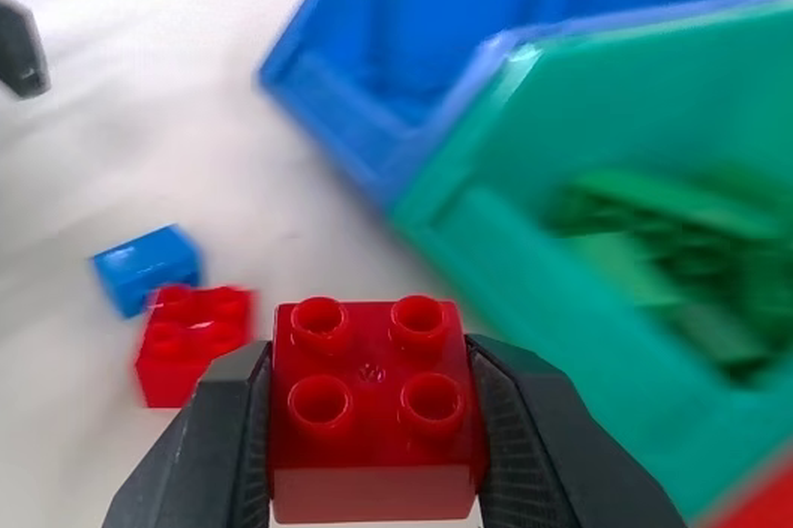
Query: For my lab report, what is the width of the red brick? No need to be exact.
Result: 3 cm
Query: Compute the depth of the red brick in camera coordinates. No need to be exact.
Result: 9 cm
